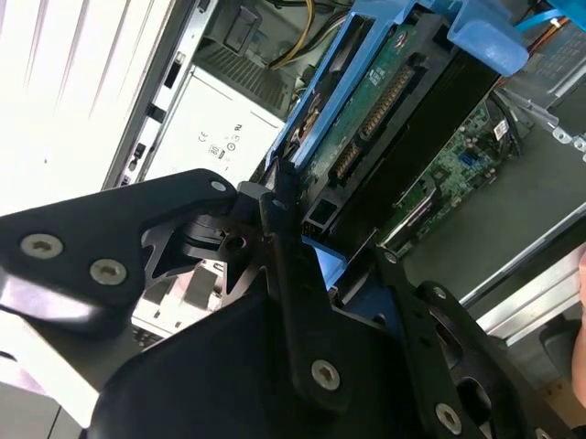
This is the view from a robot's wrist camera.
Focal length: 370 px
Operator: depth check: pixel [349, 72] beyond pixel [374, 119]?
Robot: yes
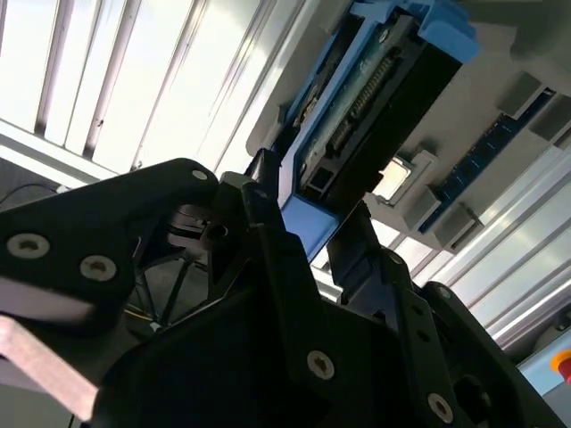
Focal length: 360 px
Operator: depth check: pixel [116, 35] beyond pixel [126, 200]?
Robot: yes
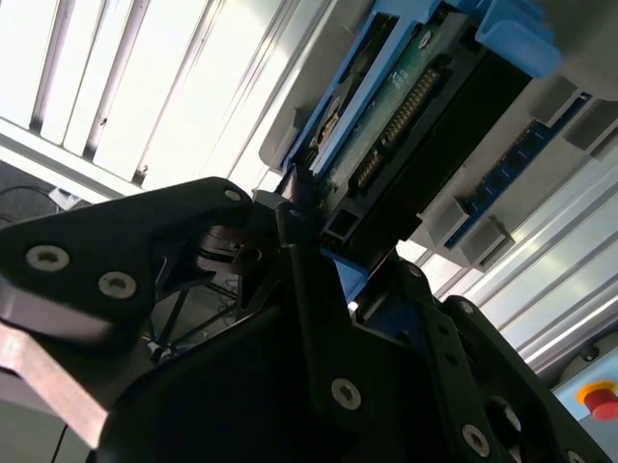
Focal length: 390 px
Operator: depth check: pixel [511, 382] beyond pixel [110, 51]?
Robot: no
